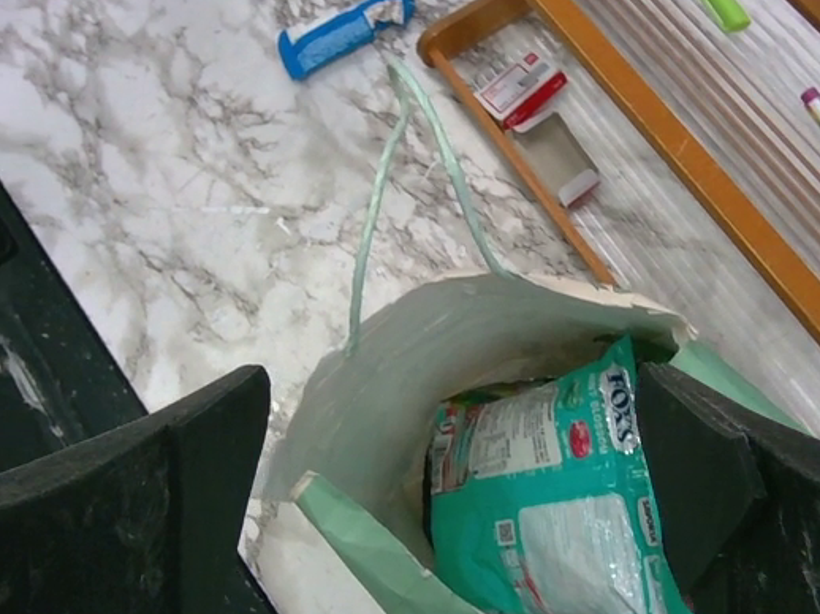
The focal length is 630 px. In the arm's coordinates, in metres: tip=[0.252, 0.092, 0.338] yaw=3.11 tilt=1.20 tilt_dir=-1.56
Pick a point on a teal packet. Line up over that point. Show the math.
Teal packet: pixel (543, 510)
Where the gripper would land: (500, 444)
Error right in the image ≈ 0.021 m
Error up in the image ≈ -0.033 m
Image right, in the arm's axes = (cos(yaw), sin(yaw)) = (cos(3.11), sin(3.11)) = (-1.000, 0.032)
Image up, in the arm's axes = (-sin(yaw), cos(yaw)) = (-0.032, -1.000)
Move = error right × image right + error up × image up = 0.021 × (-1.000, 0.032) + (-0.033) × (-0.032, -1.000) = (-0.020, 0.034) m
New position = tip + move = (0.252, 0.092) + (-0.020, 0.034) = (0.232, 0.126) m
Distance to move = √((-0.020)² + 0.034²) = 0.039 m
Lined up to begin with (within 0.02 m)? 0.039 ≥ 0.02, so no
